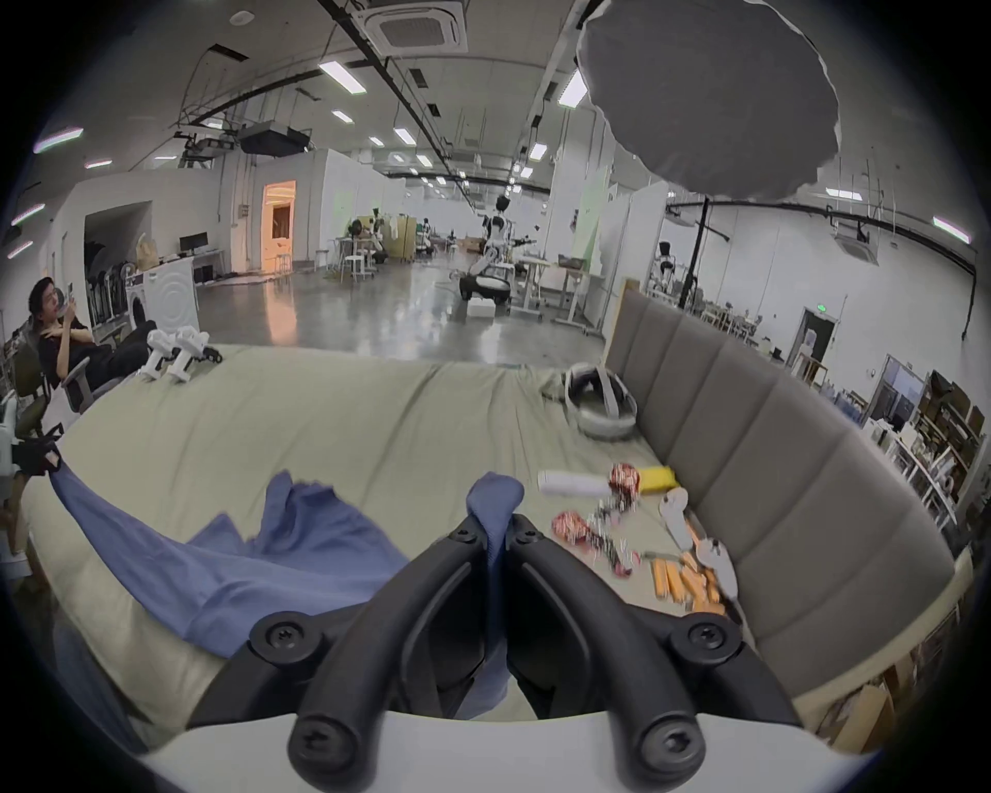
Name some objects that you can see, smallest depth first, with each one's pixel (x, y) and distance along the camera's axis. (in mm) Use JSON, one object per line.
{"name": "yellow object", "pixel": [694, 583], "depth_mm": 358}
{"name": "yellow object", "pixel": [675, 585], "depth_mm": 361}
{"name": "yellow object", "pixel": [659, 573], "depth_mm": 384}
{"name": "red patterned snack wrapper", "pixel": [570, 526], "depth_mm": 468}
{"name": "white plastic handle", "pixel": [673, 505], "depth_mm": 492}
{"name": "white cylinder", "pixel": [550, 482], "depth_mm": 549}
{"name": "yellow object", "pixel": [655, 479], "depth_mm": 561}
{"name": "red patterned snack wrapper", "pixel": [624, 479], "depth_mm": 563}
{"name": "white VR headset", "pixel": [602, 407], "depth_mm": 746}

